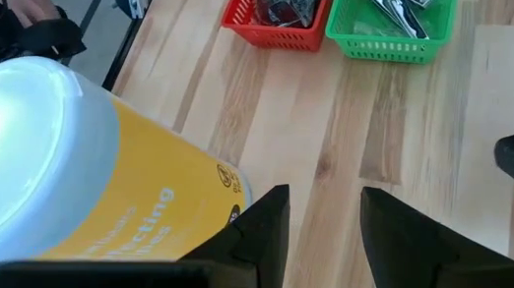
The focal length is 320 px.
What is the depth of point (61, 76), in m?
0.163
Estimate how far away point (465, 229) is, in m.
0.274
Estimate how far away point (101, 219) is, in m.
0.171
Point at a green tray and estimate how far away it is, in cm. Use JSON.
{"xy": [354, 9], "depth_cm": 36.6}
